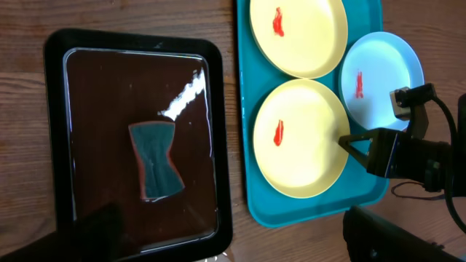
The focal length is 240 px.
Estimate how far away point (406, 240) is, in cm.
6.5
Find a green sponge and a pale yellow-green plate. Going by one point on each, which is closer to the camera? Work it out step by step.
Green sponge: at (153, 133), depth ≈ 28.3 cm
Pale yellow-green plate: at (301, 164), depth ≈ 39.0 cm
Comparison: 28.3 < 39.0
Closer: green sponge
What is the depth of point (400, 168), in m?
0.318
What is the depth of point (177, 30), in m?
0.321
